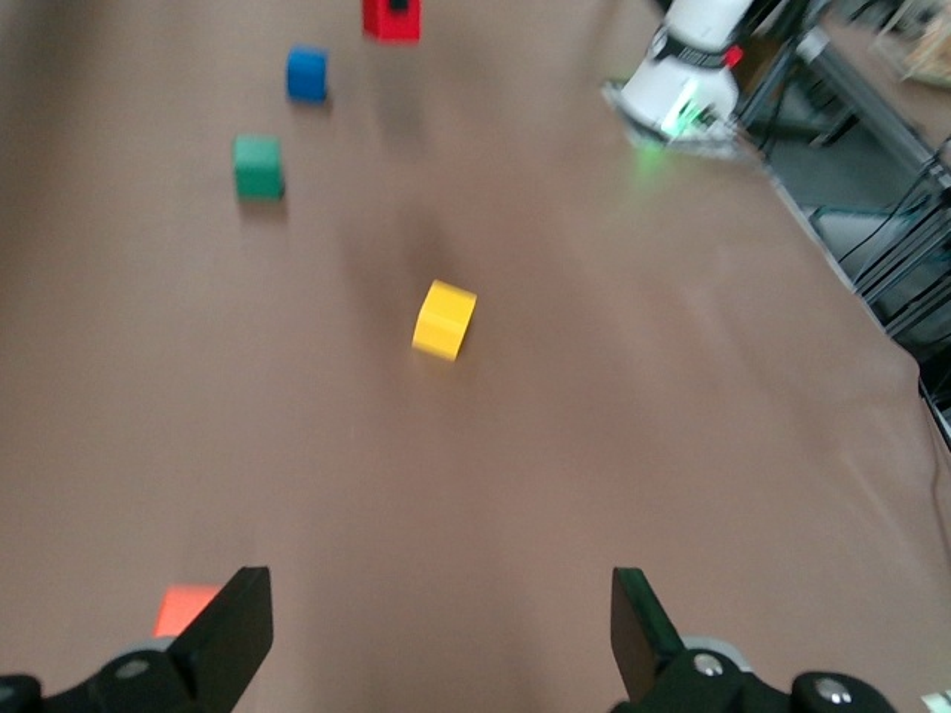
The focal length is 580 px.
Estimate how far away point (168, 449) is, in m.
0.497
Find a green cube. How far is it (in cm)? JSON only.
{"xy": [259, 174], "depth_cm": 65.3}
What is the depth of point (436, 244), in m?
0.722
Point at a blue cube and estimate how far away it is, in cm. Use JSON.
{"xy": [305, 60], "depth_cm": 77.3}
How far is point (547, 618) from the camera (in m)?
0.492
